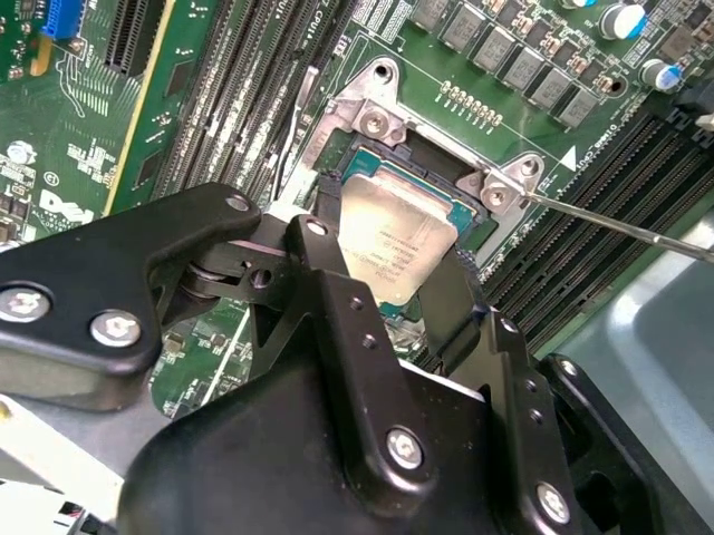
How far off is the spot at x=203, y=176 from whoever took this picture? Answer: The spot at x=203, y=176 is at a depth of 14.7 centimeters.
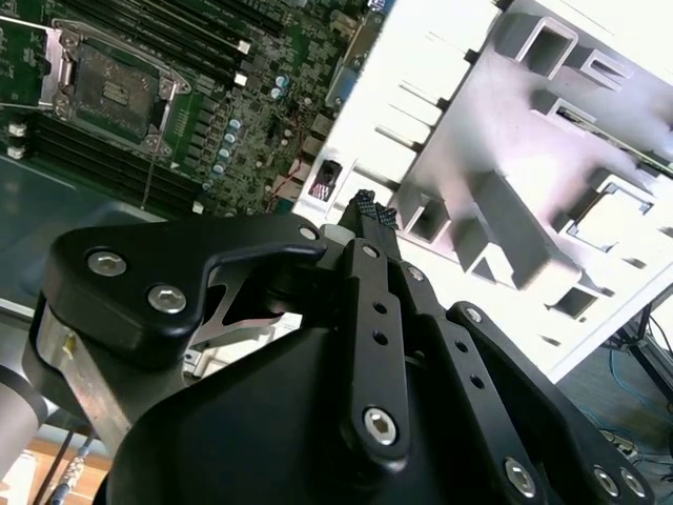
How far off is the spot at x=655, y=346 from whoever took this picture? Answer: The spot at x=655, y=346 is at a depth of 110.0 centimeters.
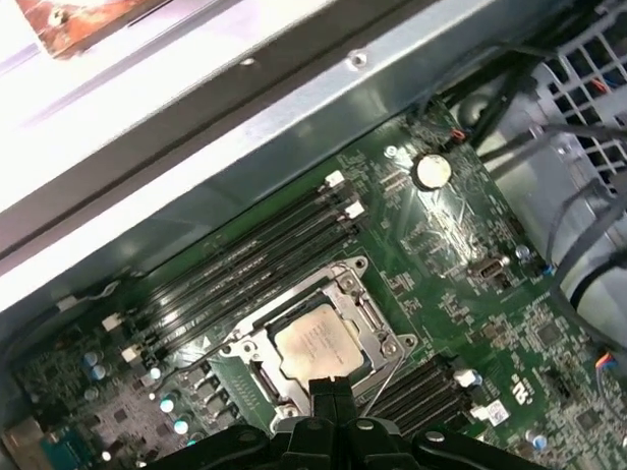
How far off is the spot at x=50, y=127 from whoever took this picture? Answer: The spot at x=50, y=127 is at a depth of 25.9 centimeters.
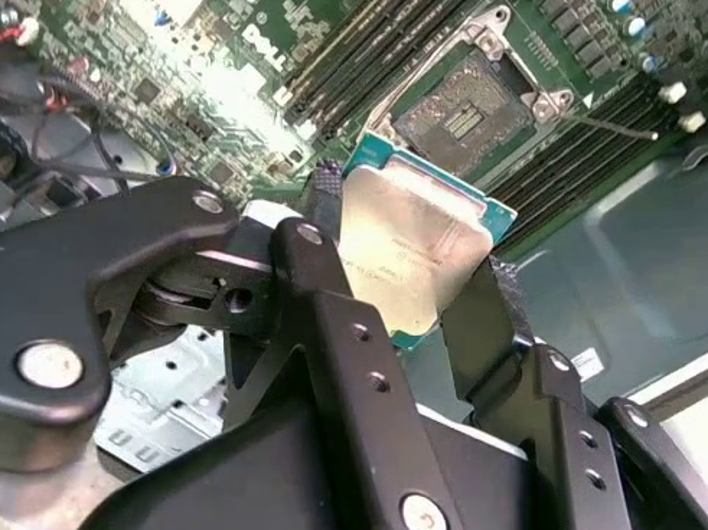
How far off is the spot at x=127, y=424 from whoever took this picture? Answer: The spot at x=127, y=424 is at a depth of 32.9 centimeters.
